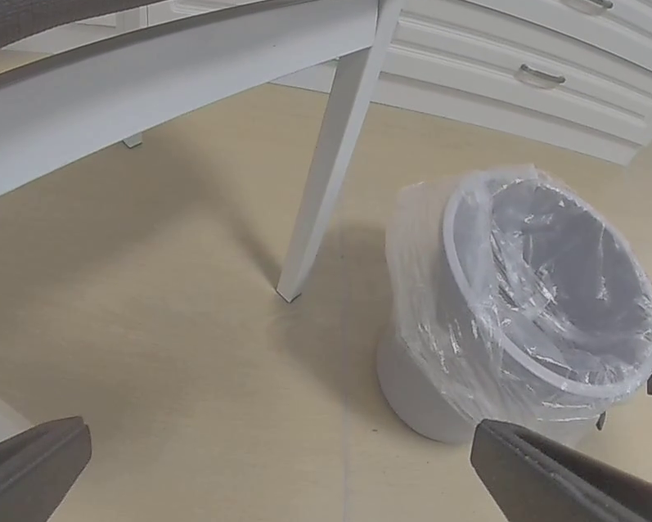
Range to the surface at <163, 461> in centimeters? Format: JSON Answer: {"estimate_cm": 39.5}
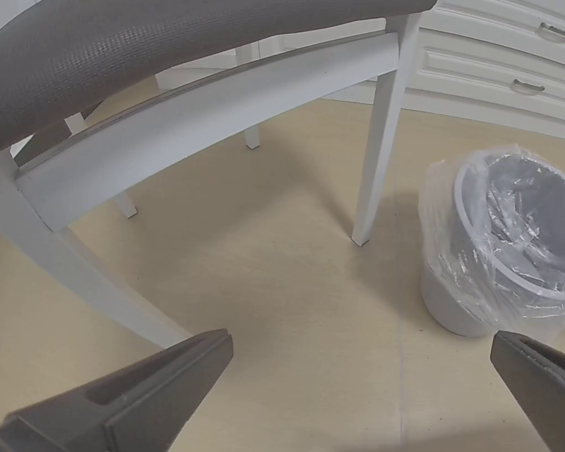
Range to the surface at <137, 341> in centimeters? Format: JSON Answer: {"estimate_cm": 47.2}
